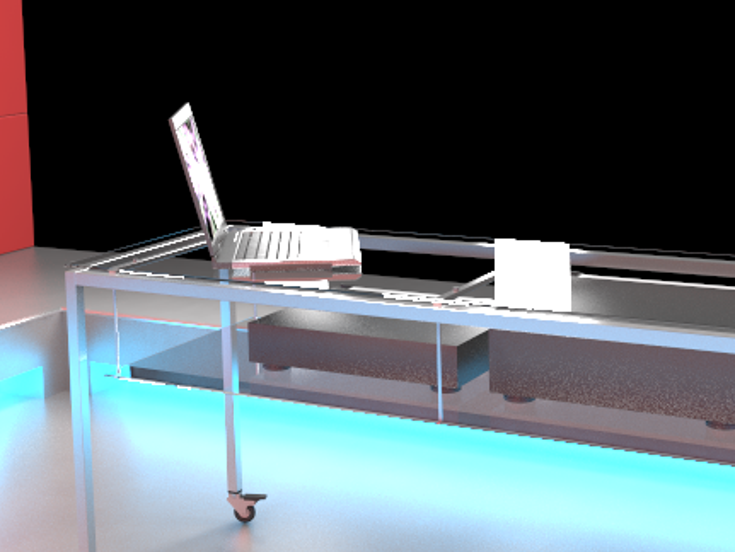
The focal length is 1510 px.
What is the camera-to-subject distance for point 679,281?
260 centimetres

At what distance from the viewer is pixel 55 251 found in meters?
5.47

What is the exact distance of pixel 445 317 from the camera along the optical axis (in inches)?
98.5

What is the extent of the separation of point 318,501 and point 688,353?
4.38 ft

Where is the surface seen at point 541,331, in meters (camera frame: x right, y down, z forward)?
(0.27, 0.09, 2.42)

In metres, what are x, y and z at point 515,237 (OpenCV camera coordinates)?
(0.45, -0.12, 4.64)

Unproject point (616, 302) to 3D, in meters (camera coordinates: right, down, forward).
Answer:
(0.39, 0.04, 2.46)

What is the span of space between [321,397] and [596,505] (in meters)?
1.08

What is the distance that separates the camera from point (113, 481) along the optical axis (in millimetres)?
3746

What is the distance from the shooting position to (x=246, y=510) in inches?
136

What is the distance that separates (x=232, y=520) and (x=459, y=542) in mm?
521

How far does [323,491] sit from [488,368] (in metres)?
0.98

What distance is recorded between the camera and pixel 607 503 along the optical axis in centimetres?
356

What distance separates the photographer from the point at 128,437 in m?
4.10

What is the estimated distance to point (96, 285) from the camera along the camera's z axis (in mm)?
2845

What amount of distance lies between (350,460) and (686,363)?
1535 millimetres

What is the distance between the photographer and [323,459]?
390 centimetres
